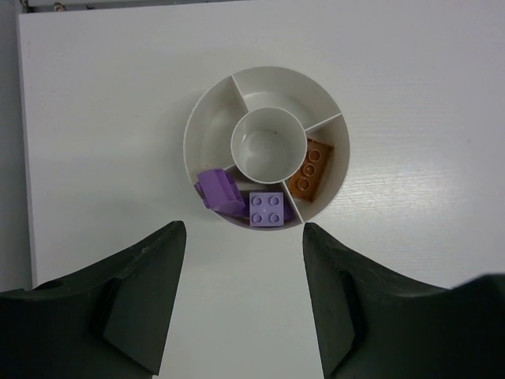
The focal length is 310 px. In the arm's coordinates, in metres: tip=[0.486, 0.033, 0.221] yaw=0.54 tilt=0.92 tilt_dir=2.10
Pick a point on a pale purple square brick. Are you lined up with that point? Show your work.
Pale purple square brick: pixel (267, 209)
Going straight down, the gripper lands at: (247, 216)
Offset right in the image ≈ 0.017 m
Offset up in the image ≈ 0.006 m
Image right, in the arm's axes = (cos(yaw), sin(yaw)) = (cos(0.54), sin(0.54)) = (0.858, 0.514)
Image up, in the arm's axes = (-sin(yaw), cos(yaw)) = (-0.514, 0.858)
Move = offset right × image right + offset up × image up = 0.017 × (0.858, 0.514) + 0.006 × (-0.514, 0.858) = (0.012, 0.014) m
New position = tip + move = (0.486, 0.033) + (0.012, 0.014) = (0.498, 0.047) m
Distance to move = √(0.012² + 0.014²) = 0.018 m
Lined up (within 0.02 m)? 0.018 < 0.02, so yes
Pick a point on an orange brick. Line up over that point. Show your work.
Orange brick: pixel (310, 167)
Going straight down, the gripper lands at: (247, 216)
Offset right in the image ≈ 0.064 m
Offset up in the image ≈ 0.049 m
Image right, in the arm's axes = (cos(yaw), sin(yaw)) = (cos(0.54), sin(0.54)) = (0.858, 0.514)
Image up, in the arm's axes = (-sin(yaw), cos(yaw)) = (-0.514, 0.858)
Move = offset right × image right + offset up × image up = 0.064 × (0.858, 0.514) + 0.049 × (-0.514, 0.858) = (0.030, 0.075) m
New position = tip + move = (0.486, 0.033) + (0.030, 0.075) = (0.516, 0.108) m
Distance to move = √(0.030² + 0.075²) = 0.081 m
Already lined up (within 0.02 m)? 0.081 ≥ 0.02, so no
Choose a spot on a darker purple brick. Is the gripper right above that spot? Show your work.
Darker purple brick: pixel (219, 189)
Going straight down, the gripper lands at: (247, 216)
Offset right in the image ≈ -0.022 m
Offset up in the image ≈ 0.022 m
Image right, in the arm's axes = (cos(yaw), sin(yaw)) = (cos(0.54), sin(0.54)) = (0.858, 0.514)
Image up, in the arm's axes = (-sin(yaw), cos(yaw)) = (-0.514, 0.858)
Move = offset right × image right + offset up × image up = -0.022 × (0.858, 0.514) + 0.022 × (-0.514, 0.858) = (-0.030, 0.008) m
New position = tip + move = (0.486, 0.033) + (-0.030, 0.008) = (0.456, 0.041) m
Distance to move = √((-0.030)² + 0.008²) = 0.031 m
Lined up (within 0.02 m)? 0.031 ≥ 0.02, so no
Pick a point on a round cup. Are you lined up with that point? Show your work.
Round cup: pixel (268, 146)
Going straight down, the gripper lands at: (247, 216)
Offset right in the image ≈ 0.022 m
Offset up in the image ≈ 0.074 m
Image right, in the arm's axes = (cos(yaw), sin(yaw)) = (cos(0.54), sin(0.54)) = (0.858, 0.514)
Image up, in the arm's axes = (-sin(yaw), cos(yaw)) = (-0.514, 0.858)
Move = offset right × image right + offset up × image up = 0.022 × (0.858, 0.514) + 0.074 × (-0.514, 0.858) = (-0.019, 0.075) m
New position = tip + move = (0.486, 0.033) + (-0.019, 0.075) = (0.467, 0.108) m
Distance to move = √((-0.019)² + 0.075²) = 0.077 m
Lined up (within 0.02 m)? 0.077 ≥ 0.02, so no
